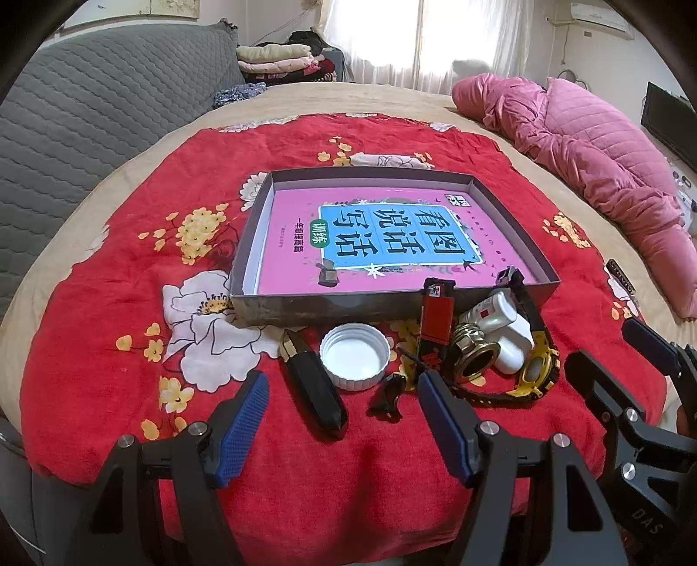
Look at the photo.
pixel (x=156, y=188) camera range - 0.34 m
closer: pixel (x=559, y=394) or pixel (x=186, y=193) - Pixel (x=559, y=394)
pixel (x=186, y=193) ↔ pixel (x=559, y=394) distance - 0.52 m
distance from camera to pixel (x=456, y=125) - 0.69 m
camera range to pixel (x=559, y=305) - 0.22 m
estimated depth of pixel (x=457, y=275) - 0.24 m
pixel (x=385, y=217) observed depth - 0.29 m
